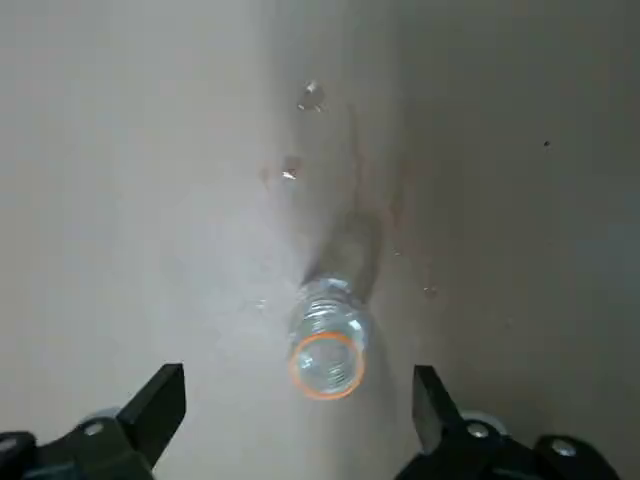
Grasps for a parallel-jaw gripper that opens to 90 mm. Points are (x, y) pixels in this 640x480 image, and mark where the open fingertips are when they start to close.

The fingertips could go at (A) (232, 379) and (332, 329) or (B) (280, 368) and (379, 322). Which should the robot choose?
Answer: B

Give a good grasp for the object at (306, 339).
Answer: [[278, 343], [376, 346]]

